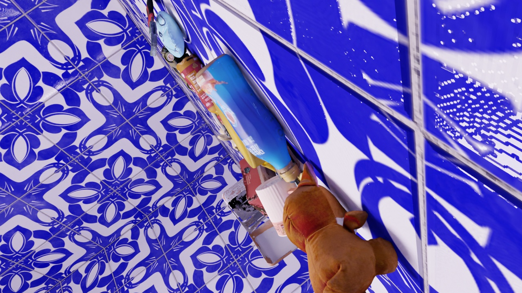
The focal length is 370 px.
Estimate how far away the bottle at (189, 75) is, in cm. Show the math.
Edges: (177, 63), (217, 115)
True size ≈ 15.9 cm
Size in the image = √((217 − 177)² + (115 − 63)²) = 66 px
Distance from the camera = focal length × true size ÷ size in the image = 370 × 15.9 ÷ 66 = 89.1 cm
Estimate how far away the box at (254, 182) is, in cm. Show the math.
Edges: (243, 159), (266, 214)
True size ≈ 15.5 cm
Size in the image = √((266 − 243)² + (214 − 159)²) = 60 px
Distance from the camera = focal length × true size ÷ size in the image = 370 × 15.5 ÷ 60 = 95.6 cm
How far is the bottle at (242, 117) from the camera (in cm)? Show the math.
Edges: (209, 62), (297, 182)
True size ≈ 23.0 cm
Size in the image = √((297 − 209)² + (182 − 62)²) = 149 px
Distance from the camera = focal length × true size ÷ size in the image = 370 × 23.0 ÷ 149 = 57.1 cm
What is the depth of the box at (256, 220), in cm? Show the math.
Edges: (229, 187), (284, 258)
True size ≈ 26.9 cm
Size in the image = √((284 − 229)² + (258 − 187)²) = 90 px
Distance from the camera = focal length × true size ÷ size in the image = 370 × 26.9 ÷ 90 = 110.6 cm
